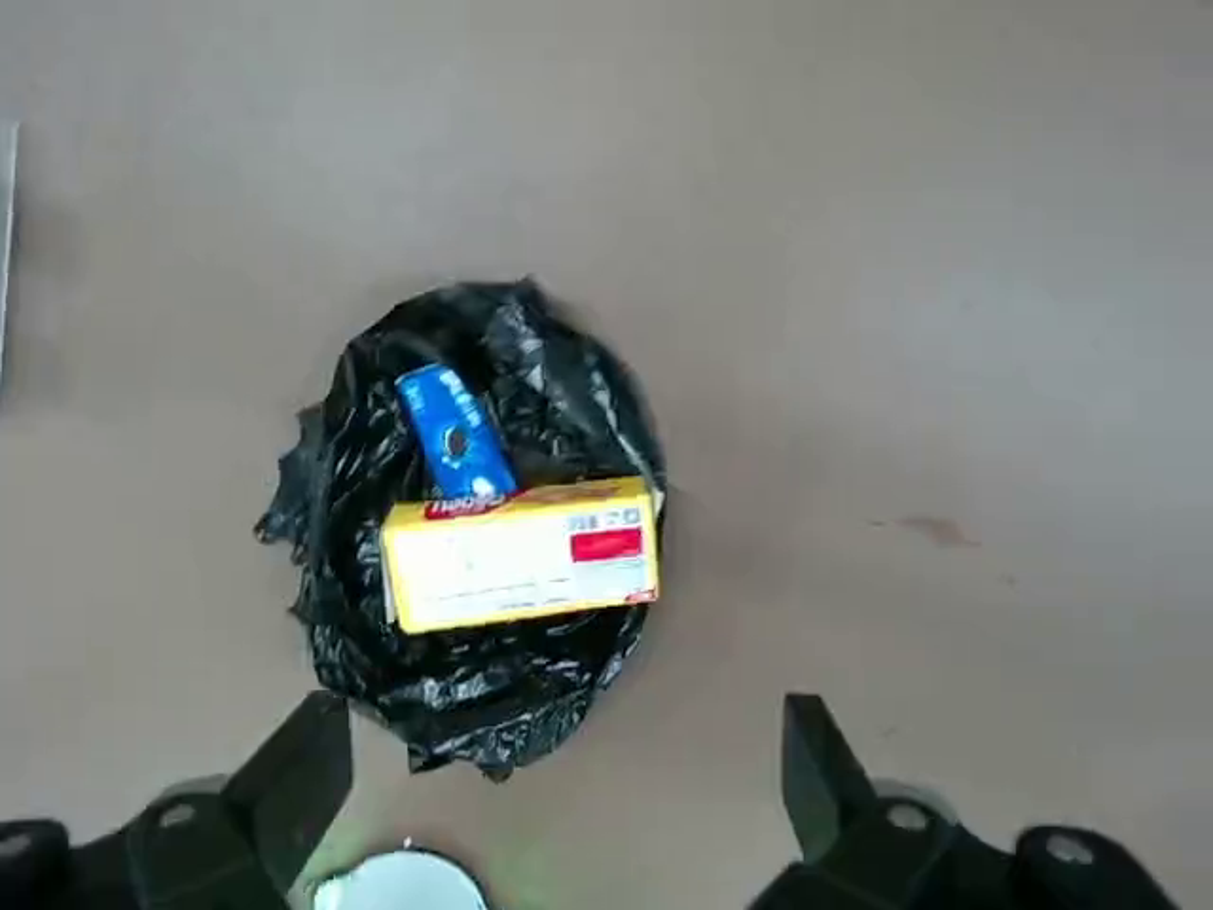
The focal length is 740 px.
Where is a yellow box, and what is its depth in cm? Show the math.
Location: (544, 550)
Opposite edges: (384, 570), (655, 539)
Apparent span = √((655 − 384)² + (570 − 539)²) = 273 px
True span ≈ 20.3 cm
Depth = focal length × true span ÷ apparent span = 740 × 20.3 ÷ 273 = 55.0 cm
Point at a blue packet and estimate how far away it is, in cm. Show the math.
Location: (461, 446)
Opposite edges: (428, 366), (481, 498)
Apparent span = √((481 − 428)² + (498 − 366)²) = 142 px
True span ≈ 10.7 cm
Depth = focal length × true span ÷ apparent span = 740 × 10.7 ÷ 142 = 55.8 cm
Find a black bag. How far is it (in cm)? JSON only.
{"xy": [489, 696], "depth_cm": 61.6}
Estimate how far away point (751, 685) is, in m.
0.68
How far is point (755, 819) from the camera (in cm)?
71.8
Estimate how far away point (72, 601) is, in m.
0.66
